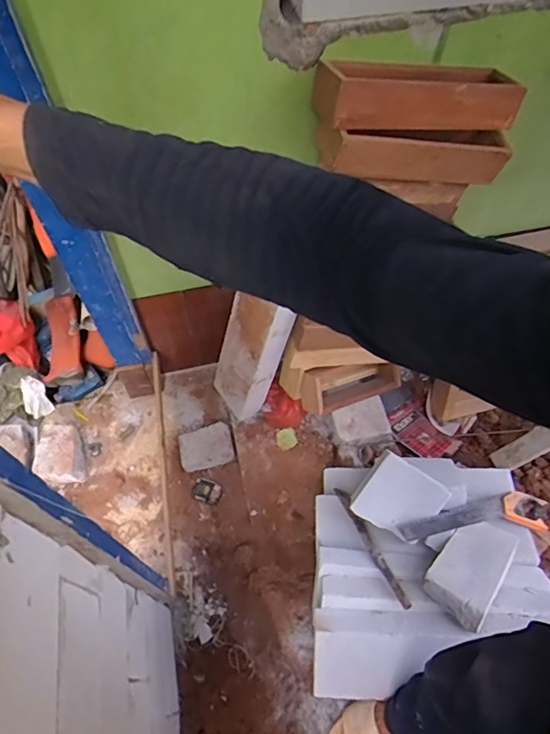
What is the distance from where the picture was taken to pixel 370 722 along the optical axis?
1.133 metres

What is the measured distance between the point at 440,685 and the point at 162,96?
1.276 metres

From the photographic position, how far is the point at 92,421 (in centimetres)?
202.7

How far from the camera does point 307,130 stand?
1.215 meters

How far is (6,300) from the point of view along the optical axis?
6.392 ft

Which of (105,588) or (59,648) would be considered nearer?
(59,648)

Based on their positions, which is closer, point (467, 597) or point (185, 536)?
point (467, 597)

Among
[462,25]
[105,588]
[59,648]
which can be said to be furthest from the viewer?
[462,25]

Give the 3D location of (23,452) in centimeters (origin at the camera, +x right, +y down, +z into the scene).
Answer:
(-94.8, 32.0, 183.1)

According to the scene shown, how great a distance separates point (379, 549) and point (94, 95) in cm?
131.6

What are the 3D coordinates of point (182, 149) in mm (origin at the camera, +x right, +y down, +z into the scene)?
(-60, -140, 312)

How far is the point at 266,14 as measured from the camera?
3.434 ft

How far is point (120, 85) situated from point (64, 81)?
4.50 inches

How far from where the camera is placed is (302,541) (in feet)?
5.363

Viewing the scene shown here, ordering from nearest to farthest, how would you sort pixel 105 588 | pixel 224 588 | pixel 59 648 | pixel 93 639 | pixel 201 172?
pixel 201 172 → pixel 59 648 → pixel 93 639 → pixel 105 588 → pixel 224 588

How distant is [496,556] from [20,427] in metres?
1.727

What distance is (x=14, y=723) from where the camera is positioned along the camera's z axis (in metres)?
0.537

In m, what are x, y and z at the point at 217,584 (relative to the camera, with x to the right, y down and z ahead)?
(-0.201, 0.760, 1.698)

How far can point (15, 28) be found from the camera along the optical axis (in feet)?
2.938

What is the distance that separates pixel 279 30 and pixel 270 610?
1.491 meters

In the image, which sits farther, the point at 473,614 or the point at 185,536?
the point at 185,536

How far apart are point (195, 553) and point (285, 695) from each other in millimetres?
555

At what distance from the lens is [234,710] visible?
4.699 ft
